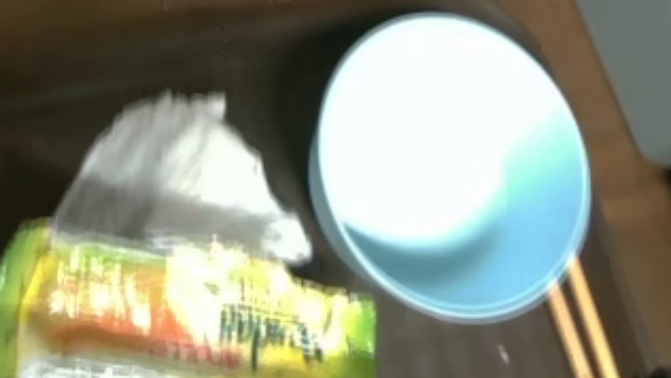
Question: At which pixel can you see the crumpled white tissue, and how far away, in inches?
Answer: (x=164, y=175), 10.6 inches

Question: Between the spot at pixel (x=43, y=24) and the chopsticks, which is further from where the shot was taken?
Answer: the chopsticks

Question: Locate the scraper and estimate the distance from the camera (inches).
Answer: not visible

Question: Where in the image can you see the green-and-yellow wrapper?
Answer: (x=181, y=321)

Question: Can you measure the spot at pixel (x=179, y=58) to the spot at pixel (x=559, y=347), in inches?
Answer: ~8.5 inches

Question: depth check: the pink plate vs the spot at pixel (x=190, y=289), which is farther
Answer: not in frame

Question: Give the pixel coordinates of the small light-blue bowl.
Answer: (x=449, y=164)

